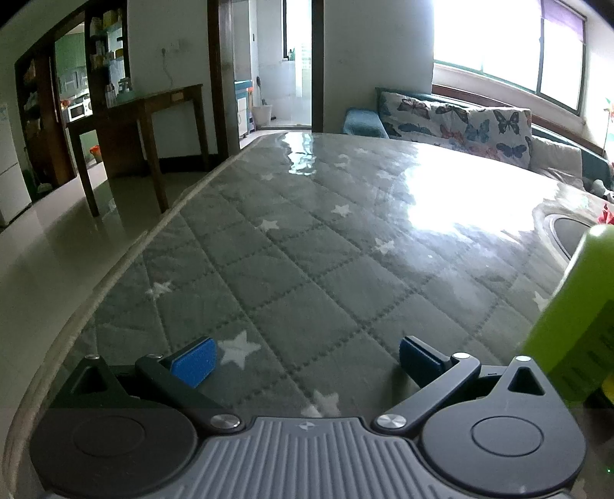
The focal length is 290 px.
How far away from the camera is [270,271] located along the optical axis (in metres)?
0.204

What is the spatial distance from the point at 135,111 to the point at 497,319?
1729 millimetres

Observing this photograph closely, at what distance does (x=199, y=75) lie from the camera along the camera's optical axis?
1637mm

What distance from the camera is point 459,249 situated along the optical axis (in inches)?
8.88

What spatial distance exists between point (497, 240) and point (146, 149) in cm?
160.7

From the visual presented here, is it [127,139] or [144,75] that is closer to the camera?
[144,75]

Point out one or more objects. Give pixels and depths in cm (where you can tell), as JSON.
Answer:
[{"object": "table", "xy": [307, 246], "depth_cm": 22.8}, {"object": "green bottle", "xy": [575, 315]}]

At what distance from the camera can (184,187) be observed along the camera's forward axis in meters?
1.914

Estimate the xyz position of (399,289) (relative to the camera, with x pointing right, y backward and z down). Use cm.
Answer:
(6.2, -18.8, 1.3)

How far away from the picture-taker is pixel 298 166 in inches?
14.59

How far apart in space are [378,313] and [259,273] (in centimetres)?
8.7

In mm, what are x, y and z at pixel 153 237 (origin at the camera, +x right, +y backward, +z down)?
(-147, -242, -31)

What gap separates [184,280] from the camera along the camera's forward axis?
196 mm

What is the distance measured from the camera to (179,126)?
1884 mm

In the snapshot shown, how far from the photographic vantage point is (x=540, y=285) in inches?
7.43

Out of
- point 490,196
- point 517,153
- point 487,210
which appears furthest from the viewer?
point 517,153

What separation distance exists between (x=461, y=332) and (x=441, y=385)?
0.102 meters
